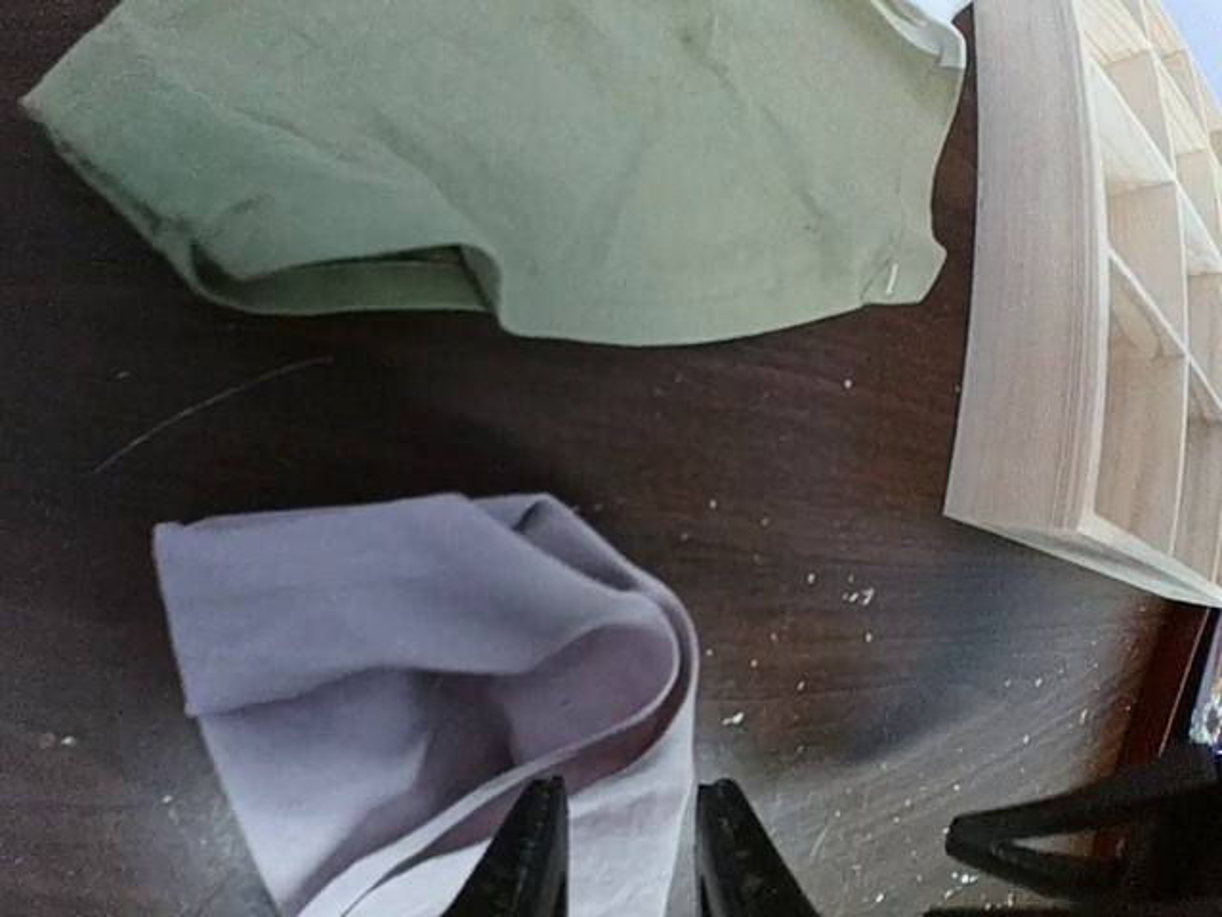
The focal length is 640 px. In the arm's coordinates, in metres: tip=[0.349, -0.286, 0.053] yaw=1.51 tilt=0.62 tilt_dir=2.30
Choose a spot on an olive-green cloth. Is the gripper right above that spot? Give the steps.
Olive-green cloth: pixel (587, 170)
Where the gripper would land: (601, 772)
Offset right in the picture ≈ 0.007 m (as if seen from straight overhead; perspective puts the point's pixel left of the landing spot)
Offset up in the picture ≈ 0.119 m
Picture right, in the arm's axes = (cos(yaw), sin(yaw)) = (cos(1.51), sin(1.51)) = (0.061, 0.998)
Picture up, in the arm's axes = (-sin(yaw), cos(yaw)) = (-0.998, 0.061)
Move = offset right × picture right + offset up × picture up = 0.007 × (0.061, 0.998) + 0.119 × (-0.998, 0.061) = (-0.118, 0.014) m
Target = tip + move = (0.349, -0.286) + (-0.118, 0.014) = (0.231, -0.272) m
Length of the move = √((-0.118)² + 0.014²) = 0.119 m
Lined up (within 0.02 m)? 0.119 ≥ 0.02, so no
